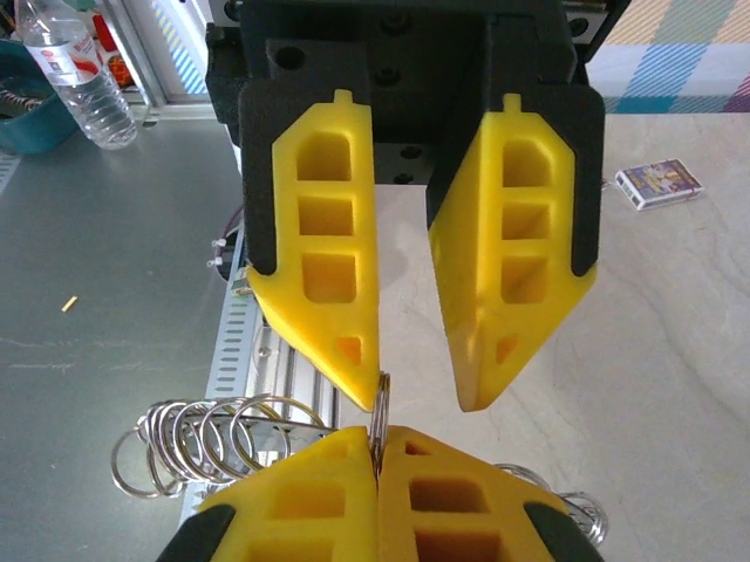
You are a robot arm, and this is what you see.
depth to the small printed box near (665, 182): 588mm
